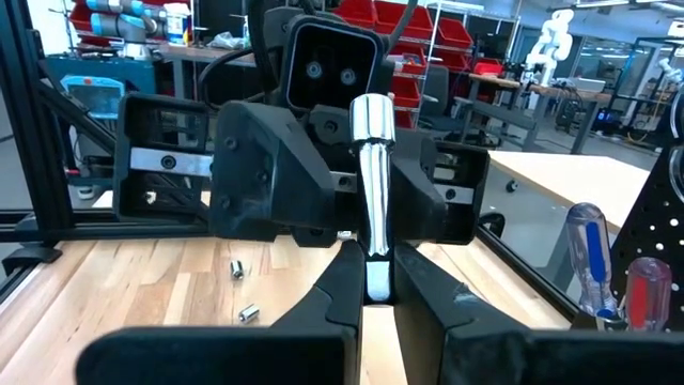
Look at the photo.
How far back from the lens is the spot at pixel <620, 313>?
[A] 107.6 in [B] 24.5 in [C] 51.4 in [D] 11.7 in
D
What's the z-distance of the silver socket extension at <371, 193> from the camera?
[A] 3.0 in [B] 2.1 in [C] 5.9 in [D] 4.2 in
D
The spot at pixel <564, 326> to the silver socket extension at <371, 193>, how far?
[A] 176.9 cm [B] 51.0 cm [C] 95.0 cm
B
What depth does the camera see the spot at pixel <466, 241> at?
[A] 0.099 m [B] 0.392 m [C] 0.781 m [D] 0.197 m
D
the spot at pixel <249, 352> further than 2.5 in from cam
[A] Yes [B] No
B
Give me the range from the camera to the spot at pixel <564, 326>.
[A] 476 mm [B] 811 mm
A
